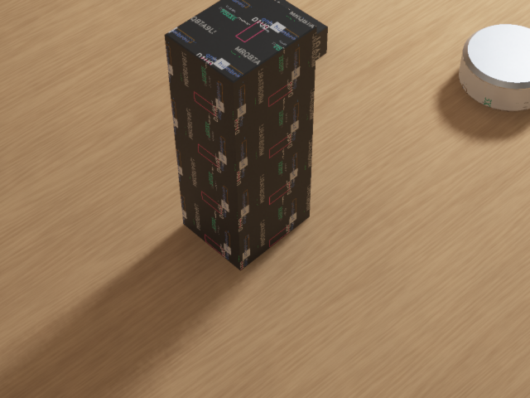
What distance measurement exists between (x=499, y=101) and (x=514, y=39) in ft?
0.21

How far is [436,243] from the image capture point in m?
0.87

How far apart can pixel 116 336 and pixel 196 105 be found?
0.617 feet

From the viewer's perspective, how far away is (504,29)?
98.3 cm

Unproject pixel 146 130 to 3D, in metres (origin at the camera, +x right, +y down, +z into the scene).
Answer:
(-0.104, -0.060, 0.951)

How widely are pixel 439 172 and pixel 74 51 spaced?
361mm

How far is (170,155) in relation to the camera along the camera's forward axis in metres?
0.93

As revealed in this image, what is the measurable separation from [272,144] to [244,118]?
0.05 metres

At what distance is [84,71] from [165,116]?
0.10 meters

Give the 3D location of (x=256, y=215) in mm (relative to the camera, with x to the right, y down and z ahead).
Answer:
(-7, 13, 819)

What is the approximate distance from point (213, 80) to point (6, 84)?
0.34 metres

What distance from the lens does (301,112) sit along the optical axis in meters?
0.78

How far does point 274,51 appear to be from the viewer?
2.351ft

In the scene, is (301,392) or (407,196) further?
(407,196)

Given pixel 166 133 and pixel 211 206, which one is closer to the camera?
pixel 211 206

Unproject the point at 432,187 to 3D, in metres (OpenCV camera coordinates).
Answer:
(0.140, -0.009, 0.906)

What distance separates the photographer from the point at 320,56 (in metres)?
1.01

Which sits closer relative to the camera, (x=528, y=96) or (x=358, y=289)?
(x=358, y=289)

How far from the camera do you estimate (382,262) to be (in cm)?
85.5

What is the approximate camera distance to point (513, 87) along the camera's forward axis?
0.94m

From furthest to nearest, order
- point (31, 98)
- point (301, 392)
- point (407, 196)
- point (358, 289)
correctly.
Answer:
1. point (31, 98)
2. point (407, 196)
3. point (358, 289)
4. point (301, 392)

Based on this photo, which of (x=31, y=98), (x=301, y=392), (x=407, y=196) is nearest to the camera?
(x=301, y=392)

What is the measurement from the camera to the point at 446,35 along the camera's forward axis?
1.03 metres
